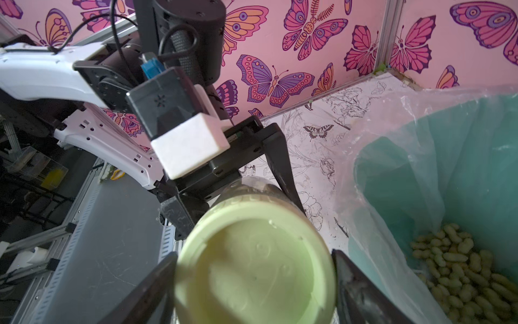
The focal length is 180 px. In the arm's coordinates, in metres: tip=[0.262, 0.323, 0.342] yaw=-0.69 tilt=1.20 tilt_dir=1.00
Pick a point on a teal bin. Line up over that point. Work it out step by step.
Teal bin: pixel (420, 182)
Going straight down, the gripper lands at: (255, 262)
Offset right in the picture ≈ 0.171 m
Offset up in the picture ≈ 0.105 m
Picture right, in the arm's axes = (cos(yaw), sin(yaw)) = (cos(-0.69), sin(-0.69)) = (0.771, -0.637)
Picture up, in the arm's axes = (-sin(yaw), cos(yaw)) = (0.637, 0.771)
Move = offset right * picture right + offset up * picture up = 0.171 * (0.771, -0.637) + 0.105 * (0.637, 0.771) = (0.199, -0.028) m
Target = tip + move = (0.262, 0.323) + (0.199, -0.028) = (0.461, 0.295) m
Distance to move = sqrt(0.199^2 + (-0.028)^2) = 0.201 m
Already lined up (within 0.02 m)? 0.201 >= 0.02, so no
